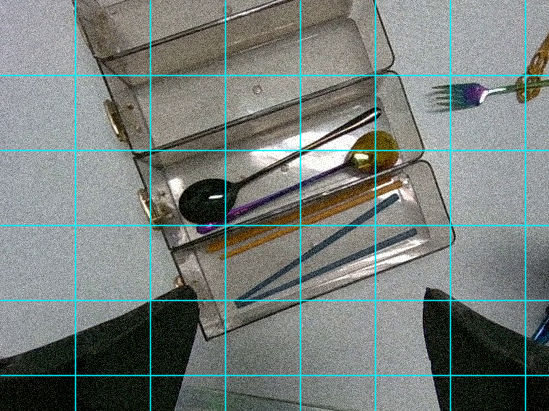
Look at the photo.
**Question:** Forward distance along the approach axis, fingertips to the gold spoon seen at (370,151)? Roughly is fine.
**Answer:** ~23 centimetres

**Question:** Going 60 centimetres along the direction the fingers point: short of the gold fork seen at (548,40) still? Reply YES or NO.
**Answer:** NO

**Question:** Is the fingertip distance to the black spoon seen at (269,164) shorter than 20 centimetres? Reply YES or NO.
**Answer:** NO

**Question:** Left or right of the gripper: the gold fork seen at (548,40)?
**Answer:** right

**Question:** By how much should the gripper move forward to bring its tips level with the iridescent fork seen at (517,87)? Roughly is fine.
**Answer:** ~30 centimetres

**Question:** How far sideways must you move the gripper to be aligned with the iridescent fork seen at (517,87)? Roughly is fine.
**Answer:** 20 centimetres right

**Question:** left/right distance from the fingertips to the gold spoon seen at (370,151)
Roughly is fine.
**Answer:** 5 centimetres right

